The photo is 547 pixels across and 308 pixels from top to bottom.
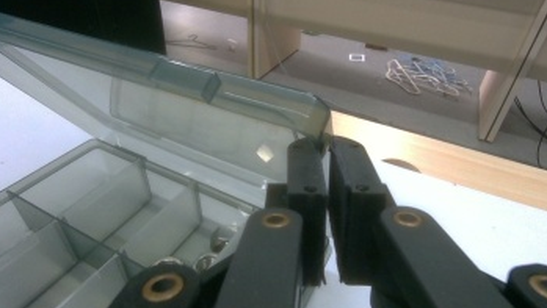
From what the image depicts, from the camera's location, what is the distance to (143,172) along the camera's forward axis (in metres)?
0.260

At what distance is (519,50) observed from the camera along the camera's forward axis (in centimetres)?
126.6

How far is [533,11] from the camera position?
117.8cm

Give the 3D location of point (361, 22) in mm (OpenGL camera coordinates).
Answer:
(395, 593, -1493)

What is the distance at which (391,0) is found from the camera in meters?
1.382

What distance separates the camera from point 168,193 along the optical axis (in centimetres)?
26.3

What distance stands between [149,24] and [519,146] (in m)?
1.691

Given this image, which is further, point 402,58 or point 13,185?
point 402,58

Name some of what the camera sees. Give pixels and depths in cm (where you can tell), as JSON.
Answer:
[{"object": "box", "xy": [79, 204], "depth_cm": 21.8}, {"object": "lid", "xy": [195, 103]}]

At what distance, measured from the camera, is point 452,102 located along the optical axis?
5.913 feet

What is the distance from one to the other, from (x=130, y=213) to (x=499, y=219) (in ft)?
0.946

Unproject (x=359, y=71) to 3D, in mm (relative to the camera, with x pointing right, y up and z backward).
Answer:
(535, 516, -2072)

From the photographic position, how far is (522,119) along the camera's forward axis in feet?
5.451

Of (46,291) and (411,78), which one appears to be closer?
(46,291)

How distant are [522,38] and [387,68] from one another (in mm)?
914

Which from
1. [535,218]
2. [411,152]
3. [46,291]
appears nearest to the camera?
[46,291]

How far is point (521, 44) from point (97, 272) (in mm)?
1591

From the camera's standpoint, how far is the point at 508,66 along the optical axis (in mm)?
1328
